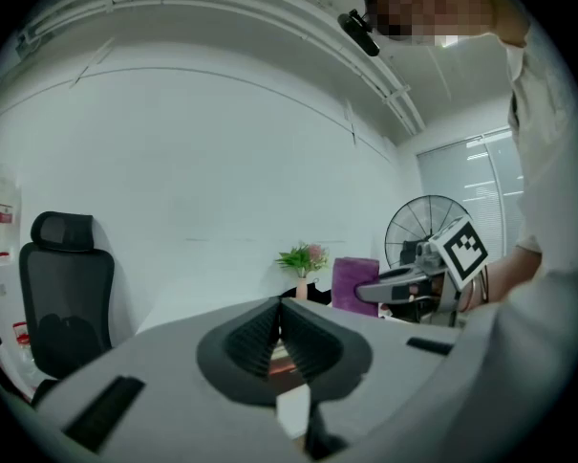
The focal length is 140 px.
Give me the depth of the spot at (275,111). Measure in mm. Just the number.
829
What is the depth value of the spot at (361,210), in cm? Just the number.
121.3
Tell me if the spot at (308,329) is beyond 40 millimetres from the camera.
Yes
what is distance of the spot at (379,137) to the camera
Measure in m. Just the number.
1.689
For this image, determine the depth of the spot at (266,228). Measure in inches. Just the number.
29.8
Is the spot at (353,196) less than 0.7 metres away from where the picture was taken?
No
